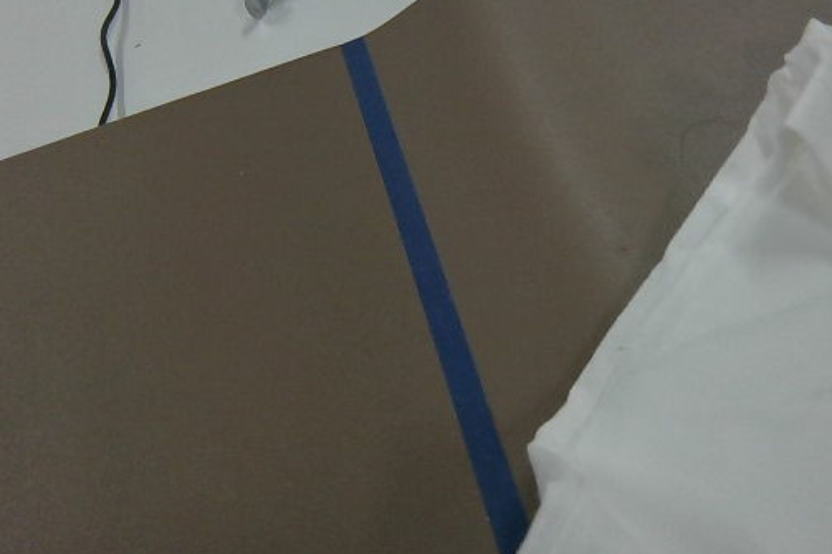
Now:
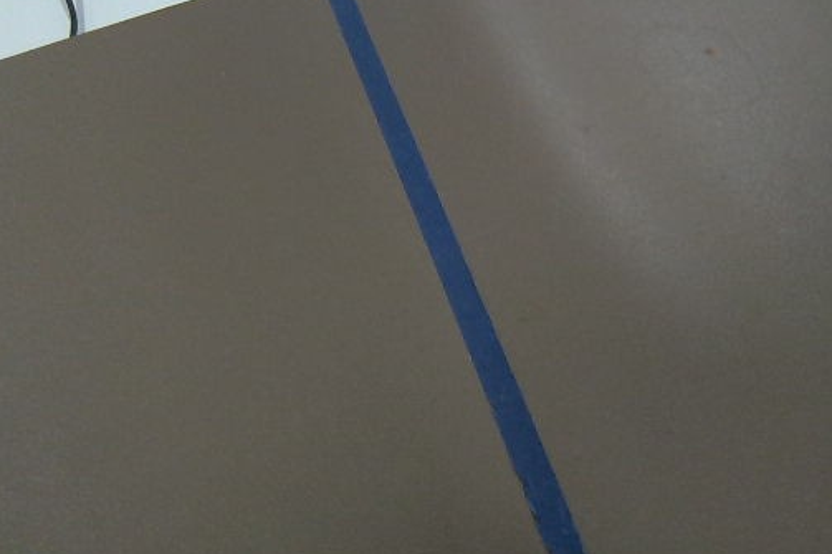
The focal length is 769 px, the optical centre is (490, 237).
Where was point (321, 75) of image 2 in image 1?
[344, 176]
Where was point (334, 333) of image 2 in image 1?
[346, 480]
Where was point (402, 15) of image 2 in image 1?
[431, 108]
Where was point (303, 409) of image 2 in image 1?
out of view
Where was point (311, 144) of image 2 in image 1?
[330, 257]
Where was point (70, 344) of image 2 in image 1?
[77, 480]
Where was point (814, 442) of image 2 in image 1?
out of view
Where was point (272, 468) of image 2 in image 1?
out of view
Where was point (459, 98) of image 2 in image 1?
[487, 206]
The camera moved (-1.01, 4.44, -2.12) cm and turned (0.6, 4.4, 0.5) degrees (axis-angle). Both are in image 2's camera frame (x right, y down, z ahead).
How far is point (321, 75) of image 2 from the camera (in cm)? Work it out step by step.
Match in image 1: (344, 176)
Lens distortion: small
With the camera's turn undone = (344, 176) rotated by (-0.6, -4.4, -0.5) degrees = (281, 185)
Disparity in y = 185 − 75 = 110 px
Pixels from centre = 185 − 237 = -52 px
Depth = (focal length × move down − pixels from centre × move ahead) ÷ disparity = (769 × 4.44 − (-52) × (-2.12)) ÷ 110 = (3414.36 − 110.24) ÷ 110 = 3304.12 ÷ 110 = 30.0 cm
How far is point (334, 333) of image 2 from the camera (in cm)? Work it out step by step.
Match in image 1: (346, 480)
Lens distortion: small
With the camera's turn undone = (346, 480) rotated by (-0.6, -4.4, -0.5) degrees = (285, 495)
Disparity in y = 495 − 333 = 162 px
Pixels from centre = 495 − 237 = 258 px
Depth = (focal length × move down − pixels from centre × move ahead) ÷ disparity = (769 × 4.44 − 258 × (-2.12)) ÷ 162 = (3414.36 − (-546.96)) ÷ 162 = 3961.32 ÷ 162 = 24.5 cm
